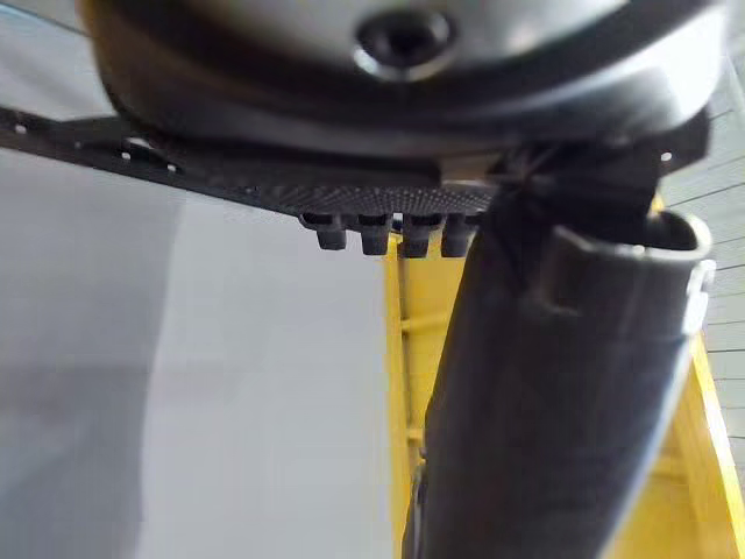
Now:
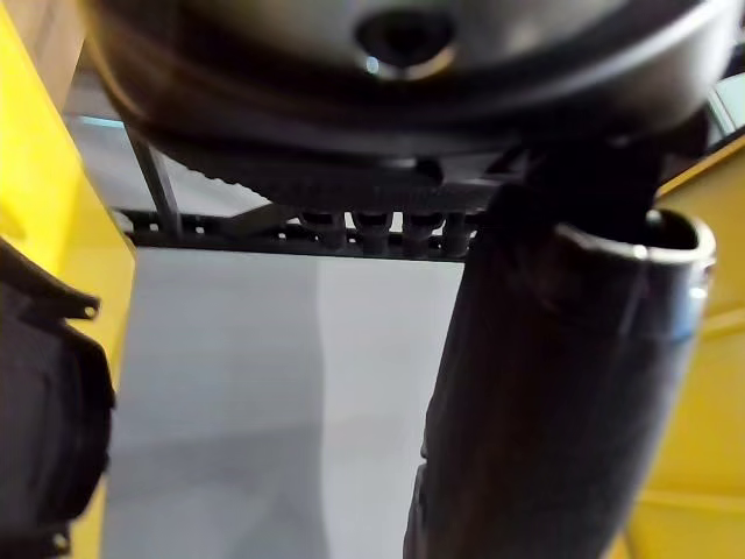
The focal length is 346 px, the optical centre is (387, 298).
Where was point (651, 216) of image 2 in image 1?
on the gripper
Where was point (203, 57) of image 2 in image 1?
on the gripper
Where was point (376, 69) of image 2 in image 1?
moved
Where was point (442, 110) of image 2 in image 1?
on the gripper
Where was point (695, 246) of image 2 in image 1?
on the gripper
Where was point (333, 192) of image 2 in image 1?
on the gripper
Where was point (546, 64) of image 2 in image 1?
on the gripper
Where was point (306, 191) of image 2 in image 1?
on the gripper
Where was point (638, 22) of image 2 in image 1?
on the gripper
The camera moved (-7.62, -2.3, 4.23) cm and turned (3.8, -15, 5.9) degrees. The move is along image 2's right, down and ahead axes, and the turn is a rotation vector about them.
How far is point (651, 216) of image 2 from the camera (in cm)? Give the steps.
In image 1: it moves with the camera, so can't triangulate
Depth by eye ≈ 4.8 cm
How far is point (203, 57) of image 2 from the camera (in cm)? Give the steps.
In image 1: it moves with the camera, so can't triangulate
Depth by eye ≈ 4.3 cm
